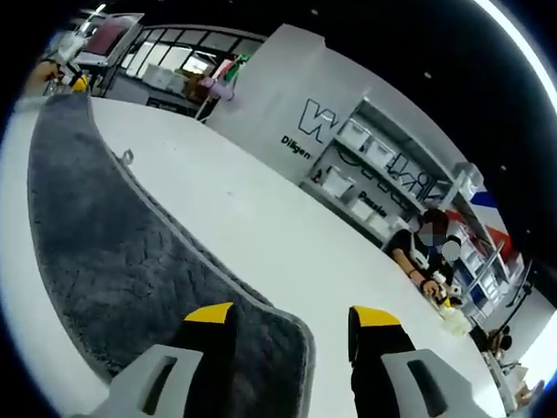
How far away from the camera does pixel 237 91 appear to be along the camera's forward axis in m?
2.420

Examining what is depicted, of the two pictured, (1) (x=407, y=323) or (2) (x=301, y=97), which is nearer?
(1) (x=407, y=323)

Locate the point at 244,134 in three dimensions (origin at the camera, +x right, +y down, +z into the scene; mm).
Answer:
(-490, -1063, 2611)

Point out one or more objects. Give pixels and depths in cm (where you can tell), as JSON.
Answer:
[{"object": "person", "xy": [428, 247], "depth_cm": 105.2}, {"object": "towel", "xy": [103, 247]}]

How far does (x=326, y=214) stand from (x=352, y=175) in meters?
1.913

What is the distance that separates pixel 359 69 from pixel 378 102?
23.54 inches

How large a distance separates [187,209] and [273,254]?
0.472 feet

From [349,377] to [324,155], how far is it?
2526 millimetres

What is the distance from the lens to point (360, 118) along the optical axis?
2.215 m

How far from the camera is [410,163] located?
7.238 ft

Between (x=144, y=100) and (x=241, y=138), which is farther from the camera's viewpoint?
(x=241, y=138)

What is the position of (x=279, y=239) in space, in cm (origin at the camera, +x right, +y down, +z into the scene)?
(0.2, 5.3, 34.0)

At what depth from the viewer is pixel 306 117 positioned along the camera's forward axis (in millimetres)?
2419

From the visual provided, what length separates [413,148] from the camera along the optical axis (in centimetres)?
186.4

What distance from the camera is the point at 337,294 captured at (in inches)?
11.26

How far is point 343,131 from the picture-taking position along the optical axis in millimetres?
1819

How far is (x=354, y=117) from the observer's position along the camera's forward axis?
2.238 m

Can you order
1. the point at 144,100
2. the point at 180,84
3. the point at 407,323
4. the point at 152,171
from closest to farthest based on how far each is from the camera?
the point at 152,171, the point at 407,323, the point at 144,100, the point at 180,84
